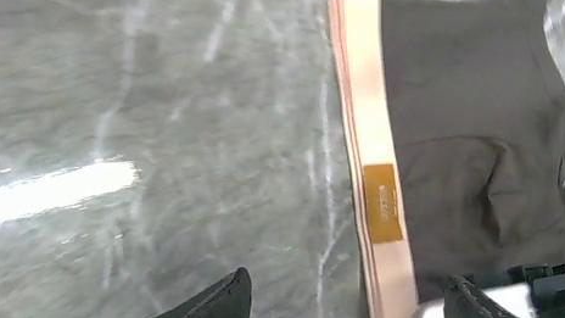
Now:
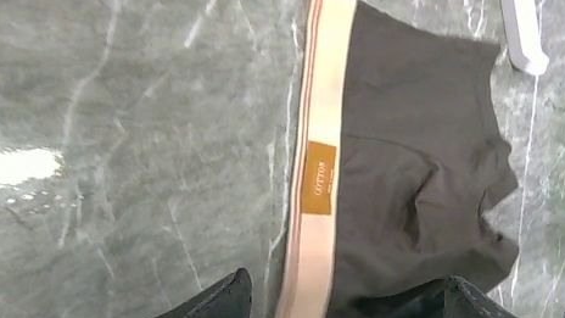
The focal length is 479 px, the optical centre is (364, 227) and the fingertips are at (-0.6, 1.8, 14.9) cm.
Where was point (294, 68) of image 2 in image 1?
[325, 65]
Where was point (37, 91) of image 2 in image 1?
[63, 133]
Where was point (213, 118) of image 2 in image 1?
[245, 133]
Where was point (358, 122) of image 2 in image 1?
[409, 128]
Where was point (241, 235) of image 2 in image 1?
[288, 253]
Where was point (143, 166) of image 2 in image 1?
[177, 194]
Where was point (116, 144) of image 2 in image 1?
[148, 175]
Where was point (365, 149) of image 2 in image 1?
[423, 154]
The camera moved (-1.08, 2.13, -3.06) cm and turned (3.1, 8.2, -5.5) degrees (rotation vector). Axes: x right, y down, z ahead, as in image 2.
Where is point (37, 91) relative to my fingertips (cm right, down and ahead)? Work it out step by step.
Match in image 1: (63, 133)
Lens distortion: small
Corrected for the turn = (63, 133) rotated by (-3.1, -8.2, 5.5) degrees = (-28, 116)
Shift in x = -28 - 37 = -65 px
Pixels from centre = -28 - 364 = -392 px
Depth = (focal length * move right - pixels from centre * move ahead) / shift = (479 * (-1.08) - (-392) * (-3.06)) / (-65) = (-517.32 - 1199.52) / (-65) = -1716.84 / (-65) = 26.4 cm
Right of the camera ≈ -18.3 cm
Down from the camera ≈ -7.6 cm
Offset = (right, down, depth) - fingertips = (-18.3, -7.6, 26.4) - (-0.6, 1.8, 14.9) = (-17.7, -9.4, 11.5) cm
Would the fingertips close on that exact spot? no
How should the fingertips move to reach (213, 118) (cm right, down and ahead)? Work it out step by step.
Match in image 1: (245, 133)
Lens distortion: small
Corrected for the turn = (245, 133) rotated by (-3.1, -8.2, 5.5) degrees = (180, 141)
Shift in x = 180 - 213 = -33 px
Pixels from centre = 180 - 364 = -184 px
Depth = (focal length * move right - pixels from centre * move ahead) / shift = (479 * (-1.08) - (-184) * (-3.06)) / (-33) = (-517.32 - 563.04) / (-33) = -1080.36 / (-33) = 32.7 cm
Right of the camera = (x - centre x) * depth / focal length = (213 - 364) * 32.7 / 479 = -10.3 cm
Down from the camera = (y - centre y) * depth / focal length = (118 - 227) * 32.7 / 479 = -7.4 cm
Offset = (right, down, depth) - fingertips = (-10.3, -7.4, 32.7) - (-0.6, 1.8, 14.9) = (-9.7, -9.2, 17.8) cm
Would the fingertips close on that exact spot? no
